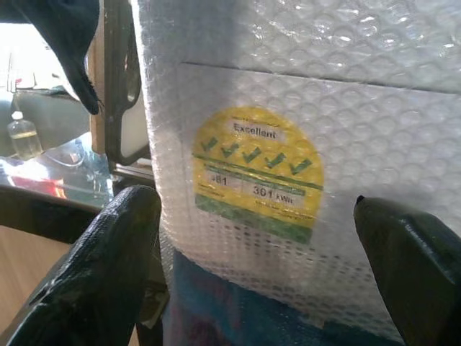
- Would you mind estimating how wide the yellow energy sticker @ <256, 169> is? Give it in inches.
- The breadth of the yellow energy sticker @ <256, 169> is about 3.1 inches.
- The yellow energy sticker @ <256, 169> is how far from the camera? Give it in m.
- From where the picture was taken, the yellow energy sticker @ <256, 169> is about 0.171 metres away.
